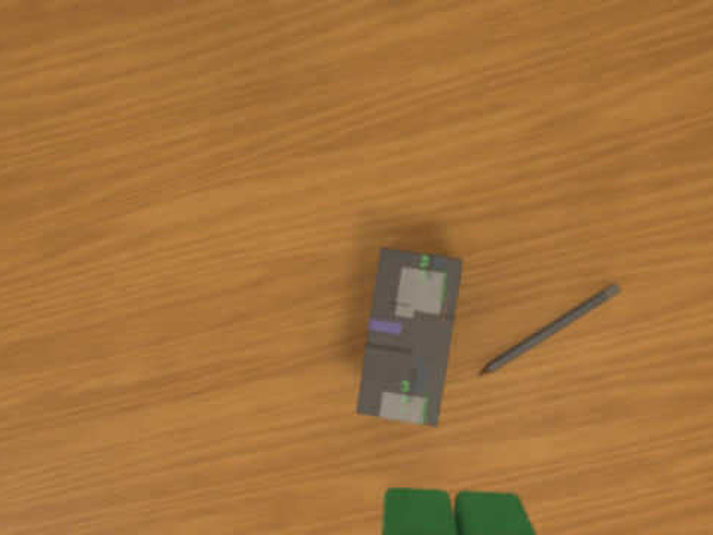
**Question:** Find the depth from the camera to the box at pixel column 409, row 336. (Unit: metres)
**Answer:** 0.292 metres.

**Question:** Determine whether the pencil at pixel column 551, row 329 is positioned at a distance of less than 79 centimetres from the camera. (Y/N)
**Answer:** Y.

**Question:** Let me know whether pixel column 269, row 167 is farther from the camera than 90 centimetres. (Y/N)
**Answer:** N.

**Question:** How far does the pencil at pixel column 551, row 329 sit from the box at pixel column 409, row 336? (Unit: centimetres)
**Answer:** 11.6 centimetres.

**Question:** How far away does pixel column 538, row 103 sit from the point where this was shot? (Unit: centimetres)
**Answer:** 34.4 centimetres.

